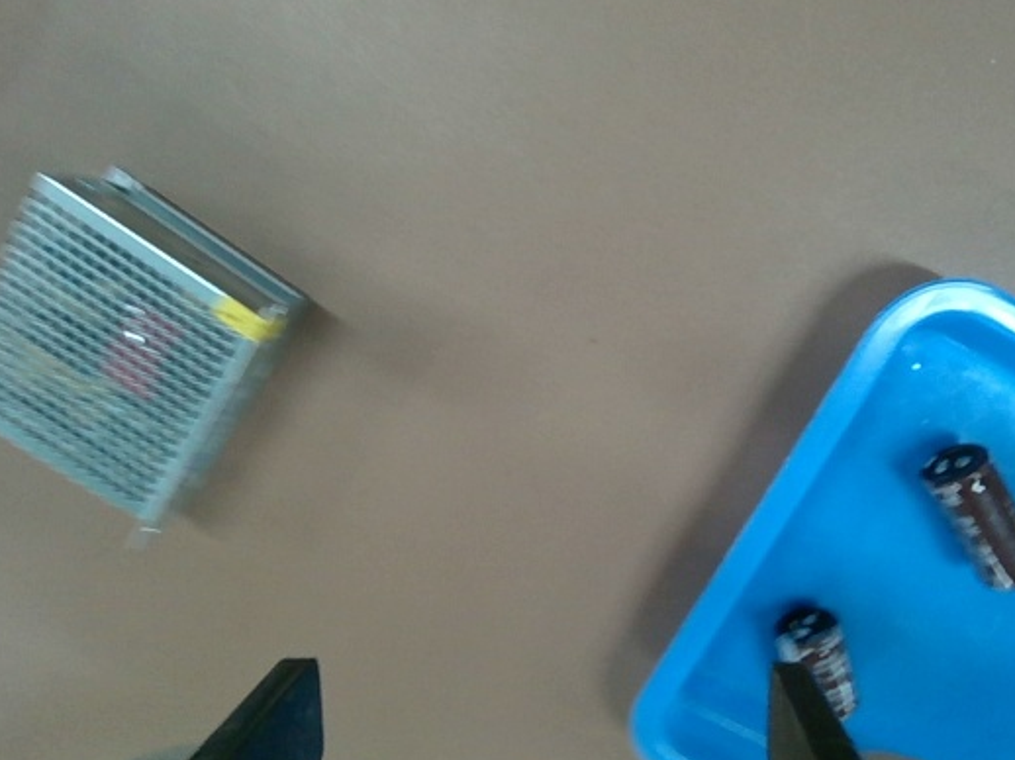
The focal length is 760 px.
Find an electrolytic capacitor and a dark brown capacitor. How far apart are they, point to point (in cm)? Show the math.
Electrolytic capacitor: pixel (810, 633), depth ≈ 34.3 cm
Dark brown capacitor: pixel (963, 476), depth ≈ 31.4 cm
Gap in the image plane ≈ 9.2 cm
Depth gap = 34.3 - 31.4 = 2.9 cm
Straight-line distance = sqrt(gap in the image plane^2 + depth gap^2) = sqrt(9.2^2 + 2.9^2) = 9.6 cm
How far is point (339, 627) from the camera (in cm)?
38.0
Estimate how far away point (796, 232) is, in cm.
32.0
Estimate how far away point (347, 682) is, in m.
0.39
